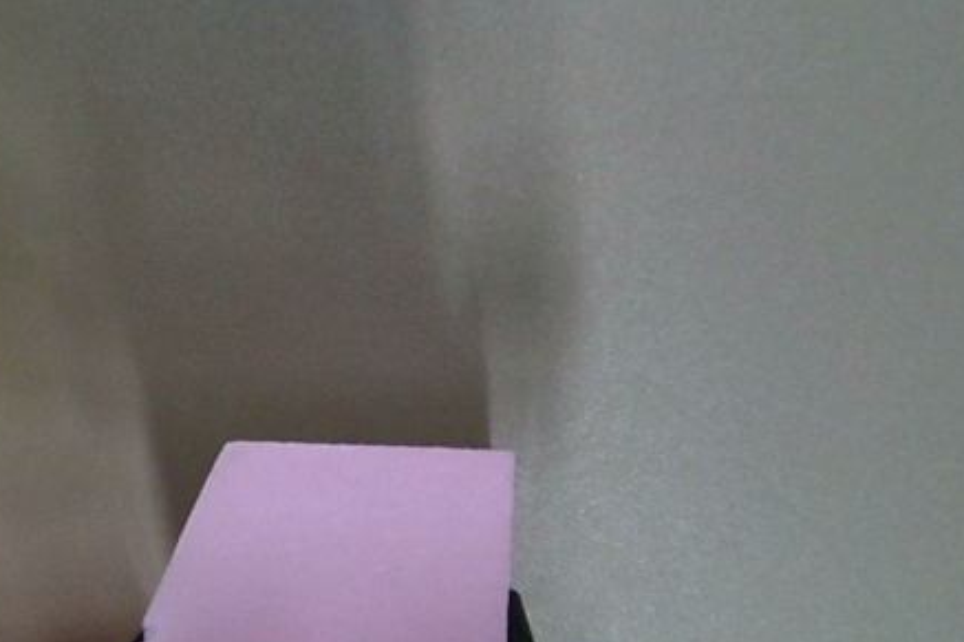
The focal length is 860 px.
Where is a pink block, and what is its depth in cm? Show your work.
Pixel: (343, 565)
Opposite edges: (173, 557), (508, 574)
Span in pixels = sqrt((508 - 173)^2 + (574 - 557)^2) = 335 px
True span: about 5.5 cm
Distance = focal length * true span / span in pixels = 860 * 5.5 / 335 = 14.1 cm
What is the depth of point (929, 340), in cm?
18.4
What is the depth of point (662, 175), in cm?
18.0
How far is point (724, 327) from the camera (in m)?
0.19
